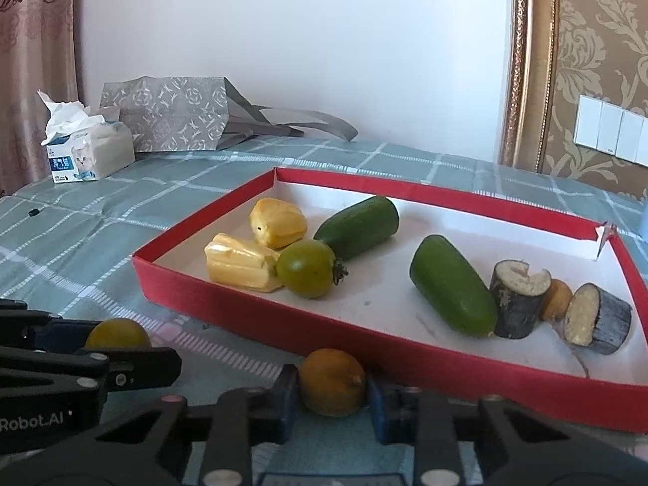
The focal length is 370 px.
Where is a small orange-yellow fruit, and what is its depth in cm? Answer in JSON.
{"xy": [332, 381], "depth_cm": 13.1}
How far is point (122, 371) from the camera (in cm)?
12.7
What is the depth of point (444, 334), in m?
0.20
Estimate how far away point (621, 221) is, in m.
0.36
